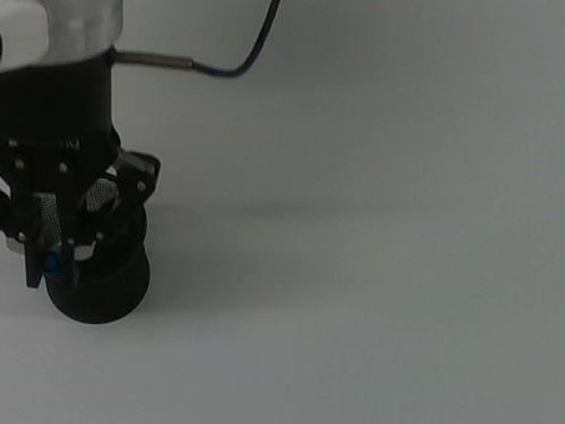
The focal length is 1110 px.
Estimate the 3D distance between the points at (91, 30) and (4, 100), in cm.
6.5
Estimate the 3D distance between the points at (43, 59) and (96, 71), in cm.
3.8
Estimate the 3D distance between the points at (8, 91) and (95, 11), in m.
0.067
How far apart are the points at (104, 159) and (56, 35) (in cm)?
10.0
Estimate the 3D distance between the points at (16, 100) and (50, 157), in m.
0.058
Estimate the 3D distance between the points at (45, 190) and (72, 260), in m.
0.057
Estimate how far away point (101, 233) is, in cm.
67.7
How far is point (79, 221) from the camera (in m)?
0.670
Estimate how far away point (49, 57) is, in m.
0.572
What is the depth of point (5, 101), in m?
0.598
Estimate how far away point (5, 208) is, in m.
0.688
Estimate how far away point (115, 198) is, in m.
0.675
